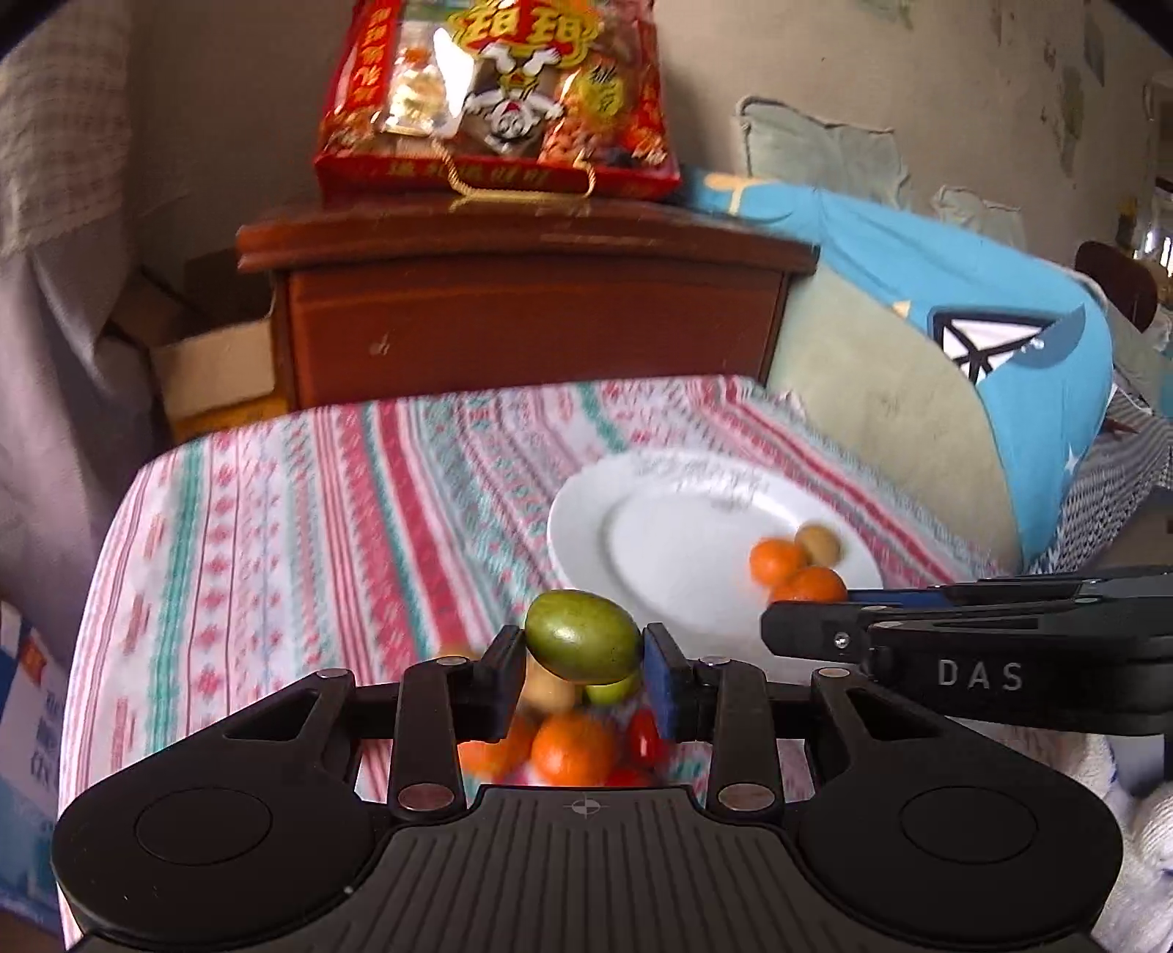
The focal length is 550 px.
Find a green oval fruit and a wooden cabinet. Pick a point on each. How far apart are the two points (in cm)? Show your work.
Green oval fruit: pixel (583, 636), depth ≈ 14.4 cm
Wooden cabinet: pixel (528, 316), depth ≈ 40.0 cm
Difference in the image plane ≈ 18.6 cm
Depth difference = 40.0 − 14.4 = 25.6 cm
Total distance = √(difference in the image plane² + depth difference²) = √(18.6² + 25.6²) = 31.6 cm
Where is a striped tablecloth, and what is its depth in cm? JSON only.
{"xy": [309, 528], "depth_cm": 30.1}
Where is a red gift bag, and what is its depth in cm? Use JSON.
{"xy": [499, 96], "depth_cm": 43.3}
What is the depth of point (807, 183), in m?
0.631
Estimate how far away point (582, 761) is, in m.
0.189
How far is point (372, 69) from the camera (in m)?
0.398
